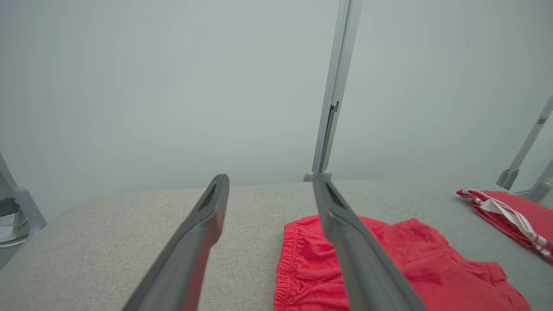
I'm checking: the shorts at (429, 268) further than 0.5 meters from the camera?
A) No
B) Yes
A

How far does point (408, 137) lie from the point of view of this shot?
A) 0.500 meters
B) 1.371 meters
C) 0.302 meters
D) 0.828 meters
D

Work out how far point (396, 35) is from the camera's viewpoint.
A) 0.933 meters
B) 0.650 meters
B

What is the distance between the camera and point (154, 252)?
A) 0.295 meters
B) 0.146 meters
A

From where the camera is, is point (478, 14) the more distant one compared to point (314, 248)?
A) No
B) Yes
B

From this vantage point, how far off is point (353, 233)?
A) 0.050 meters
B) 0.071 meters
B

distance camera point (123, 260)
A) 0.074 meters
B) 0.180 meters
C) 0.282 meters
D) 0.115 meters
C

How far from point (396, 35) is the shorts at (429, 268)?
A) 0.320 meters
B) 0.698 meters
B

